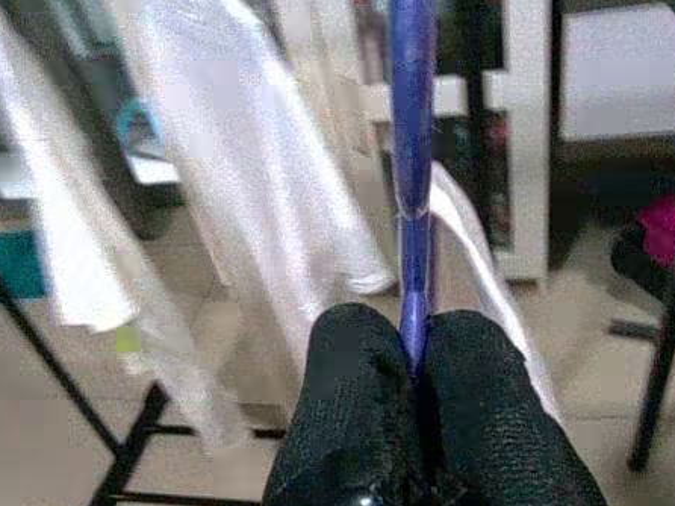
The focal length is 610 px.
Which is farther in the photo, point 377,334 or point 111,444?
point 111,444

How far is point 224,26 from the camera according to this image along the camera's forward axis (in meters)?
0.456

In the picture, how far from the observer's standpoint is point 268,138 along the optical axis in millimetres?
466

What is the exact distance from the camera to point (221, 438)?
0.793 metres

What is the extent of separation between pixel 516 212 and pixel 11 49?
82.1cm

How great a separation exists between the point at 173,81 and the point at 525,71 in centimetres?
56.3

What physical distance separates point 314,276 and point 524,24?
0.601 meters

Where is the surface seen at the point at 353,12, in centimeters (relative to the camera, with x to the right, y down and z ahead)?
(2.4, -37.5, 97.3)

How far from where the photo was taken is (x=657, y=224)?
3.458 ft

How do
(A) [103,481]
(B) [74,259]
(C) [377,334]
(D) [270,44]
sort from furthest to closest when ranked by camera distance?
(A) [103,481] → (B) [74,259] → (D) [270,44] → (C) [377,334]

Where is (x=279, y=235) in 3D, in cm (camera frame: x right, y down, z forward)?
(-4.9, -1.4, 51.1)

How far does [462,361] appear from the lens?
7.9cm

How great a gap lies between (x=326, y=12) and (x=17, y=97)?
22.13 inches

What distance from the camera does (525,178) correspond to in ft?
3.424

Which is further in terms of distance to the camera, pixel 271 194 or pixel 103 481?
pixel 103 481

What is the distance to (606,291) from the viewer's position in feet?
3.797

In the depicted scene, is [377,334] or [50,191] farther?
[50,191]

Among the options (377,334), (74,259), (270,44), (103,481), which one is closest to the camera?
(377,334)

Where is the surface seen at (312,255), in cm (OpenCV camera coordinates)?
(-2.1, 0.2, 50.4)

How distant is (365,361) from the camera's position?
3.08 inches

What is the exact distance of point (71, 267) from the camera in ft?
1.888

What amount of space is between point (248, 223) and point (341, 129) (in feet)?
1.586

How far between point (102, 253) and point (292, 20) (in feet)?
1.911
